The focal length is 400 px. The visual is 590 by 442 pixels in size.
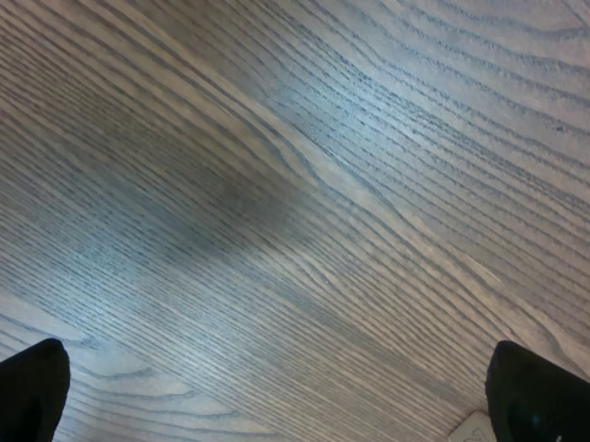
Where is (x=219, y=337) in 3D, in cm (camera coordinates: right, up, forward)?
(-4.4, -6.8, 23.1)

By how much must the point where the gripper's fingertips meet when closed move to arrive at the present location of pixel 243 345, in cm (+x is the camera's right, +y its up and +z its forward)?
(-2.4, -4.0, 14.0)

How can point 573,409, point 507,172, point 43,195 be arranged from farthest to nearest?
point 507,172 > point 43,195 > point 573,409

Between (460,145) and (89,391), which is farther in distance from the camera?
(89,391)

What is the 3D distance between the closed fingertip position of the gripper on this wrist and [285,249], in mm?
125

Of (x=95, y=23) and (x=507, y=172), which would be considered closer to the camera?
(x=95, y=23)

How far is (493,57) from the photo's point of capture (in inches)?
7.86

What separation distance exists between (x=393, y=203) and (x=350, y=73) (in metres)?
0.07

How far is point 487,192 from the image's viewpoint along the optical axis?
0.22m

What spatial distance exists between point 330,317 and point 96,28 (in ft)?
0.62

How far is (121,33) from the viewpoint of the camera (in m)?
0.17

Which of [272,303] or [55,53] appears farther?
[272,303]

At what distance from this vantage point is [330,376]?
0.25 m

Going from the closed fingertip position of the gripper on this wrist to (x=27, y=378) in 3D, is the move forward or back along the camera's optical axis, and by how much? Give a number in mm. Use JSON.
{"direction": "back", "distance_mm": 21}

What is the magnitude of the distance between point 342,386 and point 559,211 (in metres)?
0.16

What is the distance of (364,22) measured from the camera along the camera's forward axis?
0.19 meters

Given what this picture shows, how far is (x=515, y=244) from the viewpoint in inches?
9.27

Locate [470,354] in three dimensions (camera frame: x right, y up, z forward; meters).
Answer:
(0.110, -0.084, 0.257)

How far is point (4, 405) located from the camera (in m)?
0.07

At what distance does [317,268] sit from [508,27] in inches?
5.98

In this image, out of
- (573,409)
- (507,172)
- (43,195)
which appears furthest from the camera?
(507,172)

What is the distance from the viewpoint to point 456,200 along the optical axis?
222 mm

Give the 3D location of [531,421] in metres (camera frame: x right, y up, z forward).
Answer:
(0.045, -0.039, 0.079)

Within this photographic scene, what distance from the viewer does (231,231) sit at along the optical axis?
211mm

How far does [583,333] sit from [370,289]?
0.481 feet

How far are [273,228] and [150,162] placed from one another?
0.07 meters

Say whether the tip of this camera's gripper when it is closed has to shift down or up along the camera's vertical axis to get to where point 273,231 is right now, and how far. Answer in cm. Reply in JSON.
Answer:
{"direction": "up", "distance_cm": 2.8}
